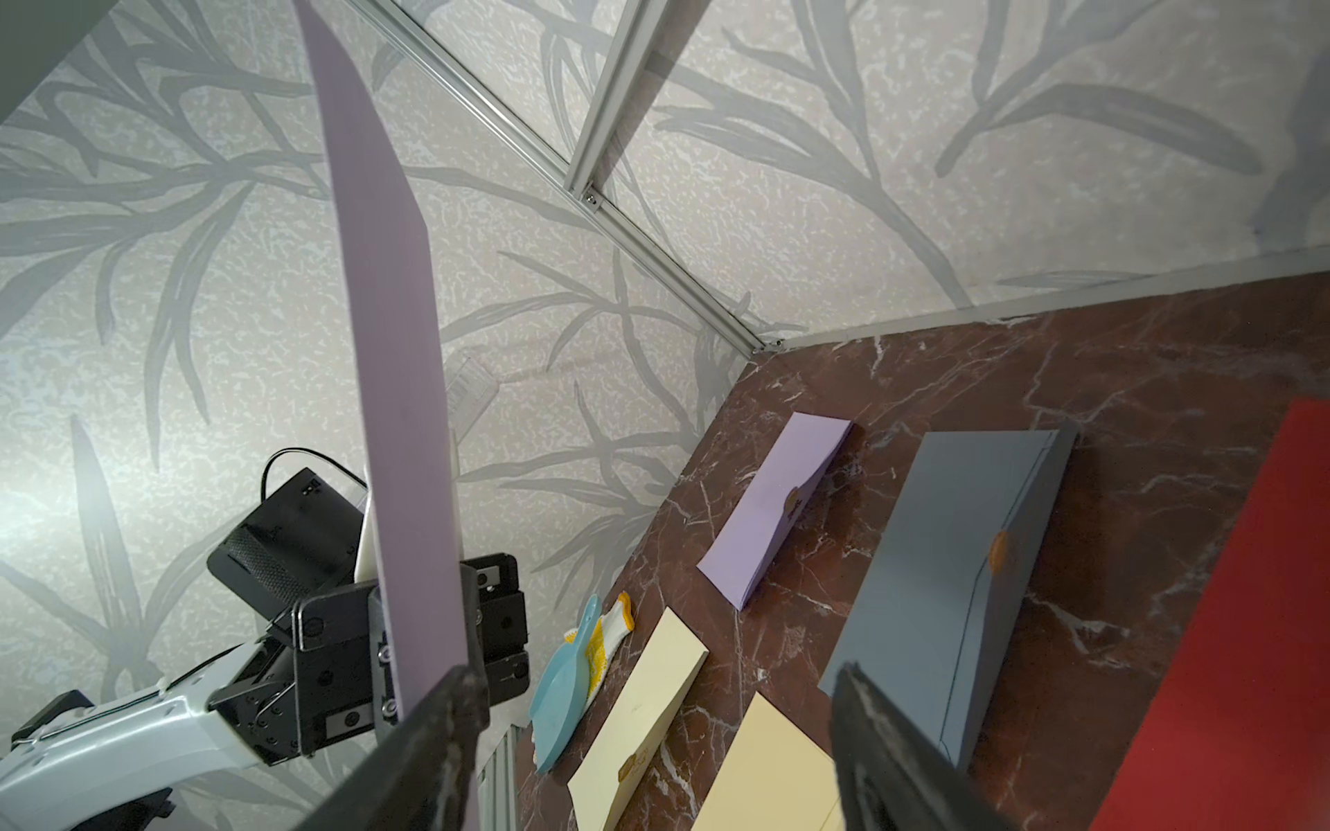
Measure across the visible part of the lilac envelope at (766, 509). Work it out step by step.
True size: about 21.9 cm
Edges: (718, 588), (824, 417)
Apparent size = sqrt((824 - 718)^2 + (588 - 417)^2) = 201 px
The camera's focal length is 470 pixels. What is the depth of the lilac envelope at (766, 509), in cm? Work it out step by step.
Depth = focal length * true size / apparent size = 470 * 21.9 / 201 = 51.2 cm
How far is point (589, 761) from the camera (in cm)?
54.3
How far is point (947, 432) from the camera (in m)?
0.391
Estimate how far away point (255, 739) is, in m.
0.277
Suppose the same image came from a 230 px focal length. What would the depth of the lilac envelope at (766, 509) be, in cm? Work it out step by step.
Depth = focal length * true size / apparent size = 230 * 21.9 / 201 = 25.1 cm
